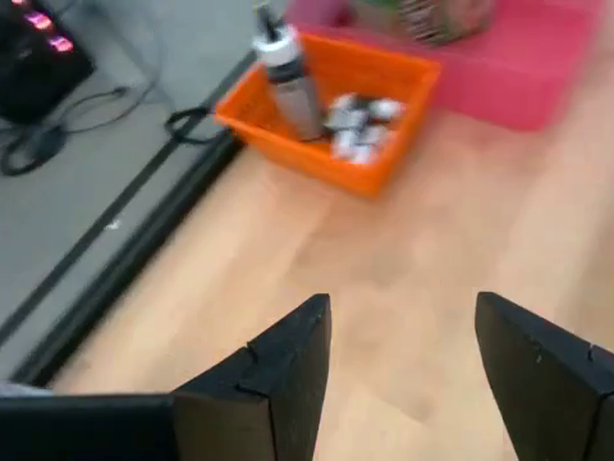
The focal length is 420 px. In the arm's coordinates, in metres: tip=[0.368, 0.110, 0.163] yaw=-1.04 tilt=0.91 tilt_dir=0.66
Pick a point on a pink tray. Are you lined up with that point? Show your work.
Pink tray: pixel (514, 81)
Spot straight below the gripper: (425, 410)
Gap right in the picture: about 0.084 m
Gap up in the picture: about 0.214 m
Picture right, in the arm's axes = (cos(yaw), sin(yaw)) = (cos(-1.04), sin(-1.04)) = (0.506, -0.862)
Picture up, in the arm's axes = (-sin(yaw), cos(yaw)) = (0.862, 0.506)
Move = gap right * picture right + gap up * picture up = 0.084 * (0.506, -0.862) + 0.214 * (0.862, 0.506) = (0.227, 0.036) m
New position = tip + move = (0.368, 0.110) + (0.227, 0.036) = (0.595, 0.146) m
Distance to move = sqrt(0.227^2 + 0.036^2) = 0.230 m
Lined up (within 0.02 m)? 0.230 >= 0.02, so no
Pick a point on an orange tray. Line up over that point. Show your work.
Orange tray: pixel (352, 68)
Spot straight below the gripper: (425, 410)
Gap right in the picture: about -0.040 m
Gap up in the picture: about 0.272 m
Picture right, in the arm's axes = (cos(yaw), sin(yaw)) = (cos(-1.04), sin(-1.04)) = (0.506, -0.862)
Picture up, in the arm's axes = (-sin(yaw), cos(yaw)) = (0.862, 0.506)
Move = gap right * picture right + gap up * picture up = -0.040 * (0.506, -0.862) + 0.272 * (0.862, 0.506) = (0.214, 0.172) m
New position = tip + move = (0.368, 0.110) + (0.214, 0.172) = (0.582, 0.282) m
Distance to move = sqrt(0.214^2 + 0.172^2) = 0.275 m
Lined up before moving (within 0.02 m)? 0.275 >= 0.02, so no
